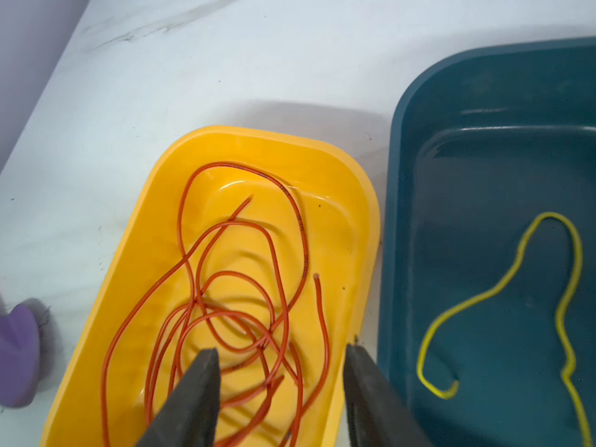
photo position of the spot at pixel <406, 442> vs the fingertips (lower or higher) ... Lower
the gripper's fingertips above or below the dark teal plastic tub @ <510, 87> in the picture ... Below
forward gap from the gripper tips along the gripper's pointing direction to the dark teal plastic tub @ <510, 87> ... 13.2 cm
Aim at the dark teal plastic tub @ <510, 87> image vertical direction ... Up
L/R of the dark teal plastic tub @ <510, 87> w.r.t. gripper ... Right
